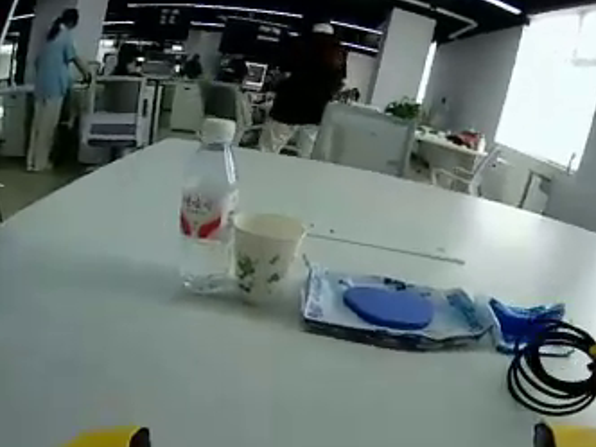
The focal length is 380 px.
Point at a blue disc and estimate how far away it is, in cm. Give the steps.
Position in the image: (404, 311)
Endpoints: (342, 301), (433, 314)
Size in the image = sqrt((433 - 342)^2 + (314 - 301)^2) = 92 px
Real size ≈ 10.7 cm
Depth = focal length * real size / size in the image = 380 * 10.7 / 92 = 44.2 cm
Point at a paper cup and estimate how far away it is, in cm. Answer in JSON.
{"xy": [268, 239], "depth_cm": 35.1}
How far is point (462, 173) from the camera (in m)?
3.35
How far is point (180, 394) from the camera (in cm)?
25.8
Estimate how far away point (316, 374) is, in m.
0.32
